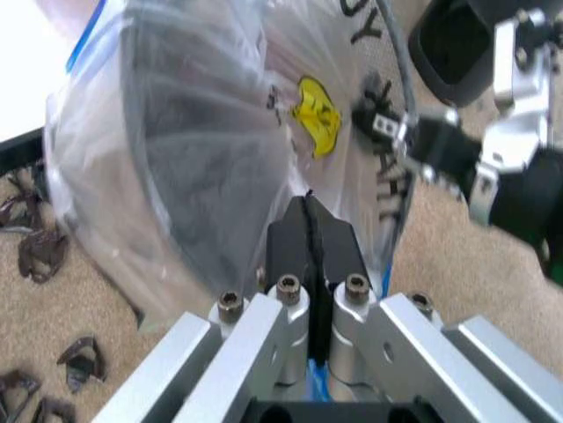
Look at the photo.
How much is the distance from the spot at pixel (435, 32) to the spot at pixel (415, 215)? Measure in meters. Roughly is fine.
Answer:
Approximately 0.38 m.
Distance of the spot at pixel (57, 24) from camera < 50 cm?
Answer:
yes
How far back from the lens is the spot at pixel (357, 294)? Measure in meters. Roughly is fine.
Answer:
0.09 m or so.
